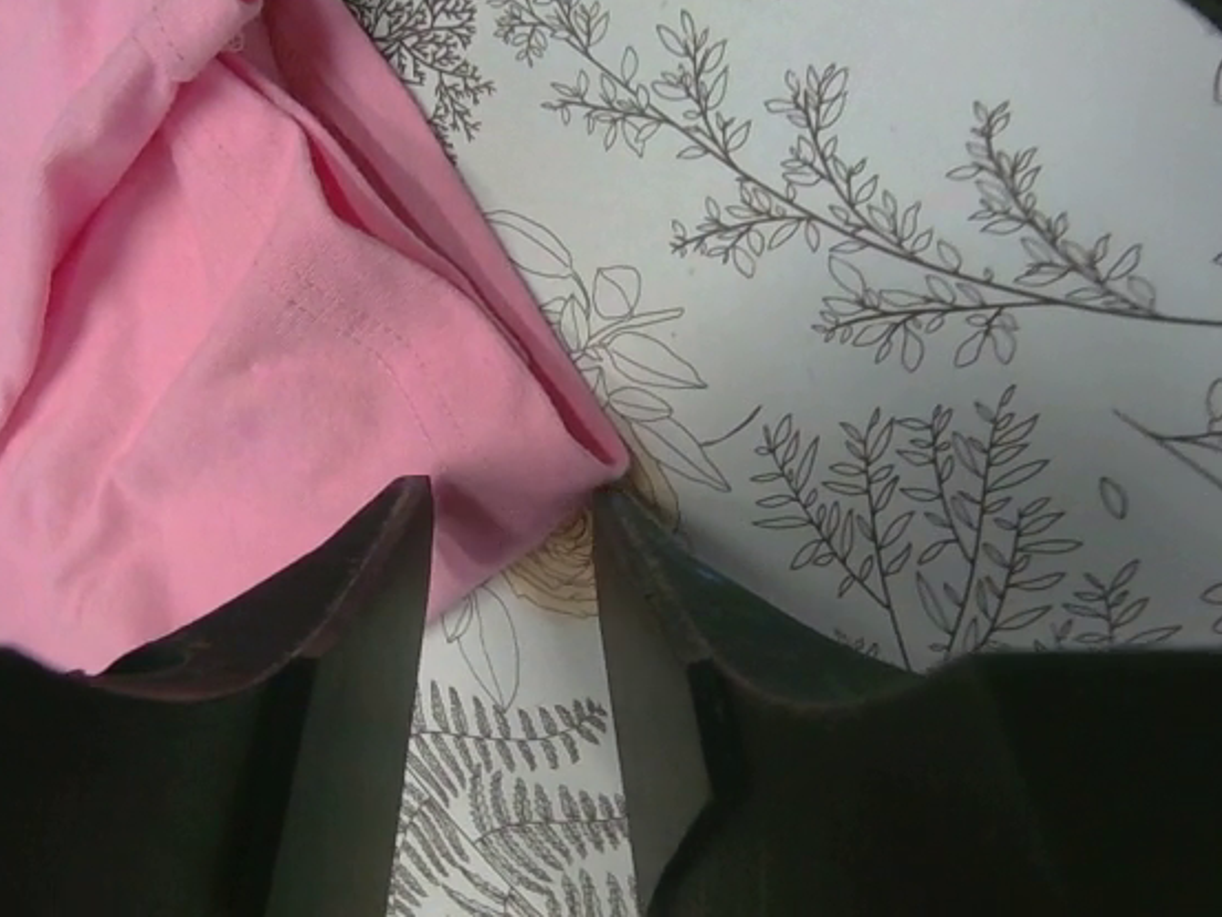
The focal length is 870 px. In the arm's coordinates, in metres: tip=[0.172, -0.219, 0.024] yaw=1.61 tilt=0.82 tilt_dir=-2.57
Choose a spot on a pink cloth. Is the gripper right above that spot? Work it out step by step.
Pink cloth: pixel (171, 288)
Spot straight below the gripper: (523, 492)
Offset right in the image ~ -0.087 m
Offset up in the image ~ 0.032 m
Image right, in the arm's axes = (cos(yaw), sin(yaw)) = (cos(1.61), sin(1.61)) = (-0.039, 0.999)
Image up, in the arm's axes = (-sin(yaw), cos(yaw)) = (-0.999, -0.039)
Move = offset right * image right + offset up * image up = -0.087 * (-0.039, 0.999) + 0.032 * (-0.999, -0.039) = (-0.029, -0.088) m
Target = tip + move = (0.172, -0.219) + (-0.029, -0.088) = (0.143, -0.307) m
Distance to move = sqrt((-0.029)**2 + (-0.088)**2) = 0.093 m
Lined up (within 0.02 m)? 0.093 >= 0.02, so no
